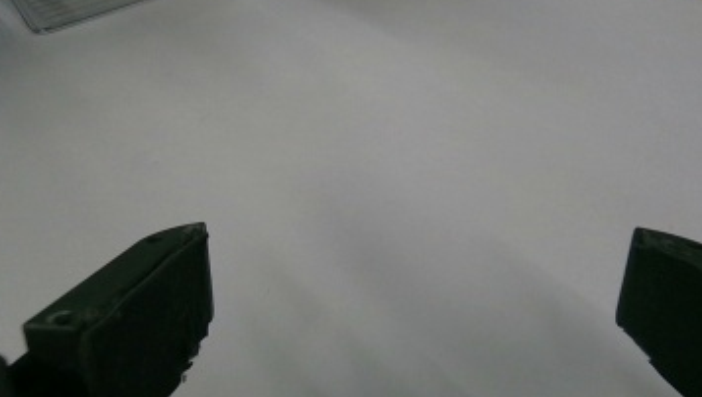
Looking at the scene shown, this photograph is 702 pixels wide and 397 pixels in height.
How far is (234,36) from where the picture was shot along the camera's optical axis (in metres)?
0.282

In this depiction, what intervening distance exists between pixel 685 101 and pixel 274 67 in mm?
229

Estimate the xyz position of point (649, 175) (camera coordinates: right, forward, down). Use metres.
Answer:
(0.135, 0.185, -0.010)

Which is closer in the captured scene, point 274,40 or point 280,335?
point 280,335

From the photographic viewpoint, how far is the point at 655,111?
0.710ft

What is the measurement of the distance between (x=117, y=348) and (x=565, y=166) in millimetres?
189

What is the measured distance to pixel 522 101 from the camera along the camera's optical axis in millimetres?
226

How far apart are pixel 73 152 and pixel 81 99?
4.6 centimetres

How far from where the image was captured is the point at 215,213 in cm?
18.2

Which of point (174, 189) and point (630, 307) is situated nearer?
point (630, 307)

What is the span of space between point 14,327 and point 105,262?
0.110 ft

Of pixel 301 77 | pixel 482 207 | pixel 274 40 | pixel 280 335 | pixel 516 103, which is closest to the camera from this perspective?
pixel 280 335

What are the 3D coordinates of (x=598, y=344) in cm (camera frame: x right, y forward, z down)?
(8.2, 13.6, 4.8)

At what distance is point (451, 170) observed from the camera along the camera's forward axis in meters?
0.193

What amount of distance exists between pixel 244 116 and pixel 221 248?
8.3 centimetres

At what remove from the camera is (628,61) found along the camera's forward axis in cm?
24.9

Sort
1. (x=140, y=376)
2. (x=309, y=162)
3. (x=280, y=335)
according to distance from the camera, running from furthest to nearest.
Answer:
(x=309, y=162)
(x=280, y=335)
(x=140, y=376)

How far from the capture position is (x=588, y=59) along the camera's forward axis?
251 mm

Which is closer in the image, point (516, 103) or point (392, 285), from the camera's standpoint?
point (392, 285)

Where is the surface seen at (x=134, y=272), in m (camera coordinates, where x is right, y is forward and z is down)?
(-0.034, 0.068, 0.012)

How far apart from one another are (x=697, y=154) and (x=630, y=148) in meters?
0.031

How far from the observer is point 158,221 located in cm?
18.0

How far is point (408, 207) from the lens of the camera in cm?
17.9
